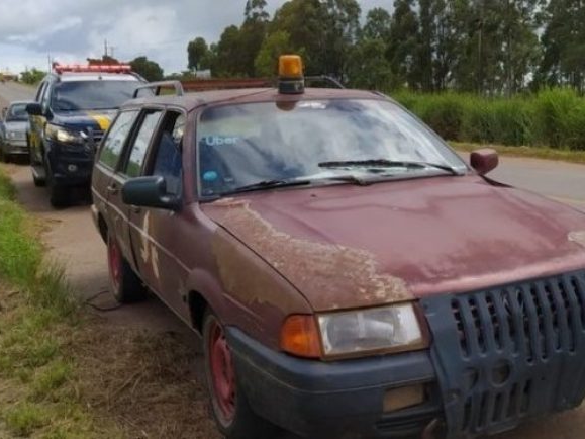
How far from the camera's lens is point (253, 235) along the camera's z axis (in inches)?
137

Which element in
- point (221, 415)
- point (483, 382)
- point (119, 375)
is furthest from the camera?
point (119, 375)

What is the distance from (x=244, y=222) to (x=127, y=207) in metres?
1.91

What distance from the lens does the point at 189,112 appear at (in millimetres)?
4610

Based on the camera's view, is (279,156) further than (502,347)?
Yes

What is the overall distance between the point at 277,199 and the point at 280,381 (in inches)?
46.5

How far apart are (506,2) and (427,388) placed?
242 ft

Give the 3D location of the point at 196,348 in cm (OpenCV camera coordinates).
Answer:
(-59, 79, 502)

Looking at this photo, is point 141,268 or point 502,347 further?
point 141,268

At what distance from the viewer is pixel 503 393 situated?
115 inches

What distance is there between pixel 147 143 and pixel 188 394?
1.70 meters

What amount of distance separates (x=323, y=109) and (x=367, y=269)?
1816 mm

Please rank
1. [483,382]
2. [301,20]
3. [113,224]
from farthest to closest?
1. [301,20]
2. [113,224]
3. [483,382]

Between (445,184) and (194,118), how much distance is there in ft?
4.67

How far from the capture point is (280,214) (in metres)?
3.65

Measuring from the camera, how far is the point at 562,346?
298cm

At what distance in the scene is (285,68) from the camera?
15.7 ft

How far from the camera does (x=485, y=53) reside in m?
72.5

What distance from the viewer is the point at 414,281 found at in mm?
2935

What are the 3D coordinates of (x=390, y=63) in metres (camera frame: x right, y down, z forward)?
(9.00, -14.34, 75.17)

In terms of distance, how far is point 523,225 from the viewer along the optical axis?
11.2 ft

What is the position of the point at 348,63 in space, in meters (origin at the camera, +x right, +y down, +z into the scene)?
(4.57, -12.84, 67.30)

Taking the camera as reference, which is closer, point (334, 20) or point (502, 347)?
point (502, 347)
